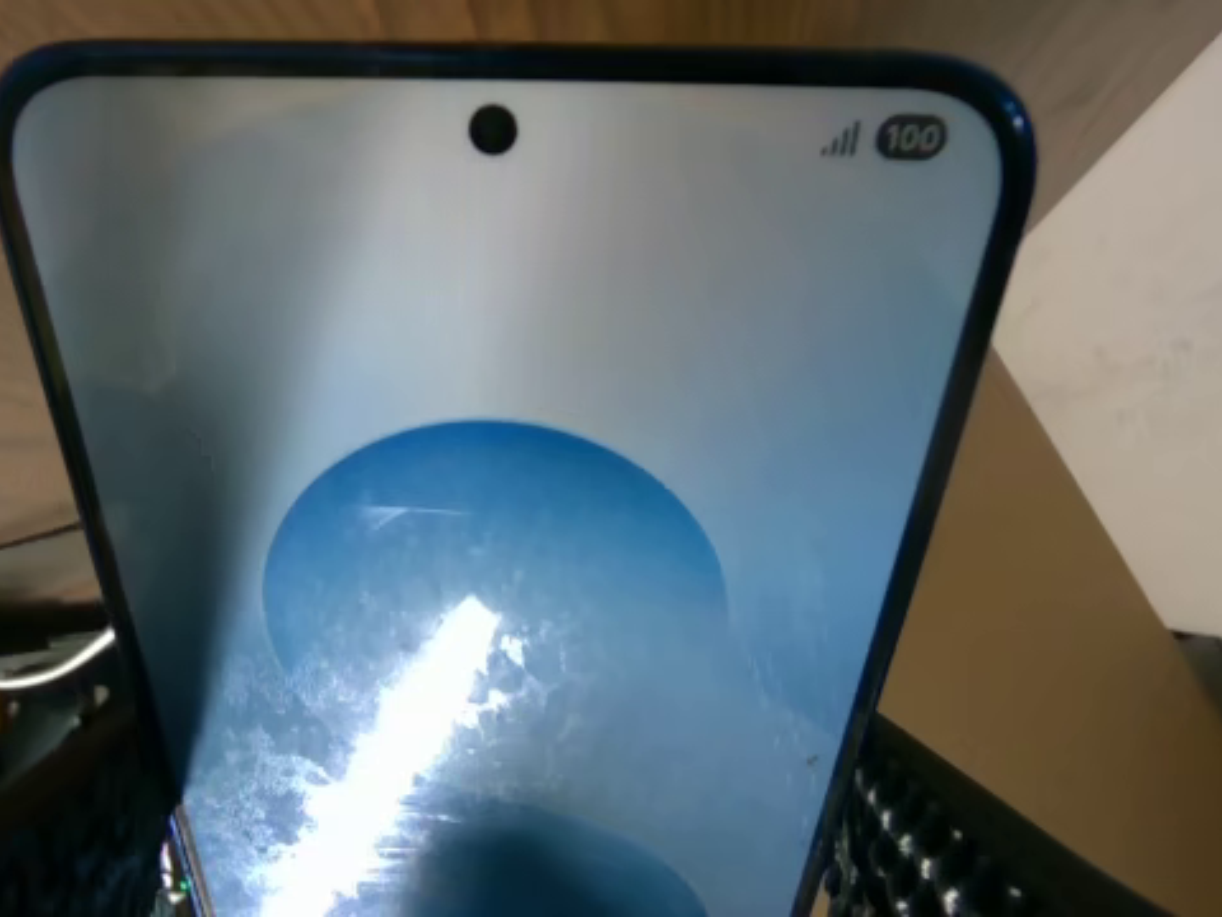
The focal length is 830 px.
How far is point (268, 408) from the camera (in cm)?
7.1
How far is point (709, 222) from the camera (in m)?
0.063
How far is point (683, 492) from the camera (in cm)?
7.3
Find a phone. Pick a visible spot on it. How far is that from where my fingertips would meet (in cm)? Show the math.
Where the fingertips would meet: at (499, 753), depth ≈ 9.5 cm
Phone: at (510, 319), depth ≈ 6.7 cm
Ahead = object depth − fingertip depth = 6.7 − 9.5 = -2.8 cm
Right of the fingertips ≈ 0.1 cm
Down from the fingertips ≈ -4.5 cm
Total distance = √(ahead² + right² + down²) = √((-2.8)² + 0.1² + (-4.5)²) = 5.3 cm
